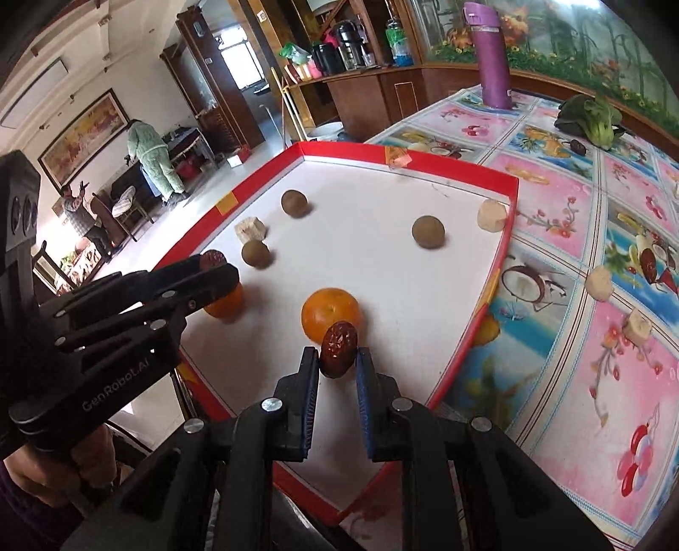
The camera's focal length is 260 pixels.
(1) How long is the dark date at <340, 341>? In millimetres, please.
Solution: Approx. 27 mm
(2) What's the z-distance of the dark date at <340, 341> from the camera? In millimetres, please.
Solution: Approx. 117 mm
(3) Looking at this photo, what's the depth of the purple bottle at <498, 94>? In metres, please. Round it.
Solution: Approx. 0.32 m
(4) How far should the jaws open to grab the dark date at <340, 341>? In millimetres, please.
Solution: Approx. 17 mm
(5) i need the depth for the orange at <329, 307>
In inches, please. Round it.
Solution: Approx. 5 in
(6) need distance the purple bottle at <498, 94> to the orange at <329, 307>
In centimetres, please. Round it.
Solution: Approx. 51 cm
